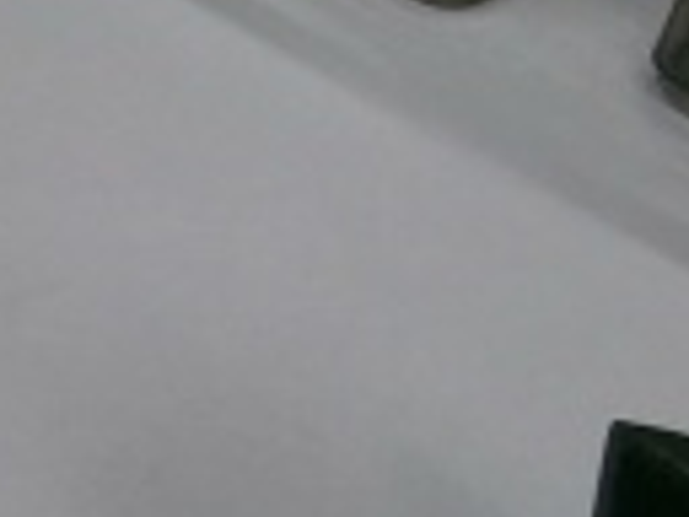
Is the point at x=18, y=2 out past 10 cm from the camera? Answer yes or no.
yes
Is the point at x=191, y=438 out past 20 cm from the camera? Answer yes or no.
no
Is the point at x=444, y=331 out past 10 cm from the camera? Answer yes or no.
yes
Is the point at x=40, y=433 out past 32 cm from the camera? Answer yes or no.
no
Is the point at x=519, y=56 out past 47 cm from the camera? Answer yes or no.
no
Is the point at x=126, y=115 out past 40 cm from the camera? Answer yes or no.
no
